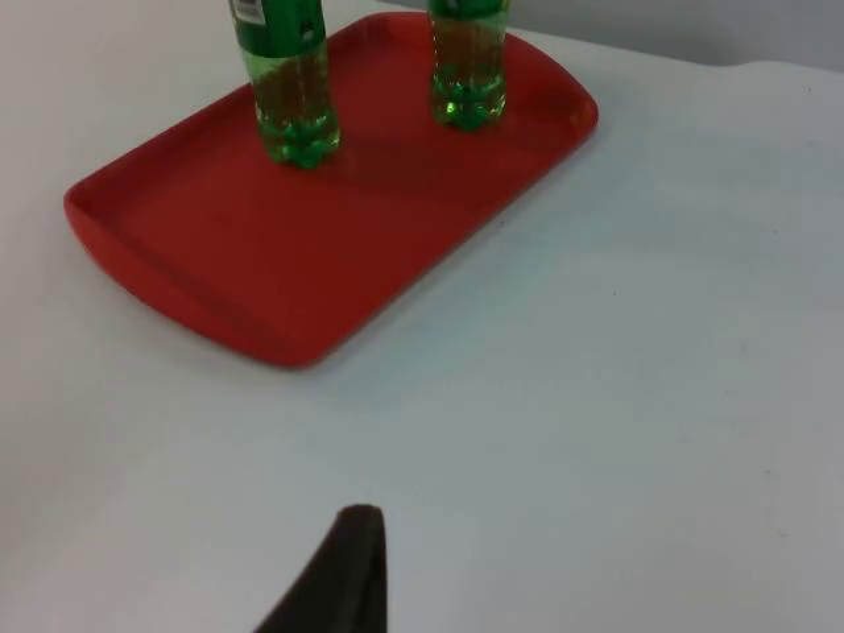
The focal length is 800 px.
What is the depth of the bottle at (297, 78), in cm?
56.5
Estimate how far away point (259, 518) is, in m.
0.435
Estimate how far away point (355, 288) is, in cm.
53.9
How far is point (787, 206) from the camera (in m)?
0.580
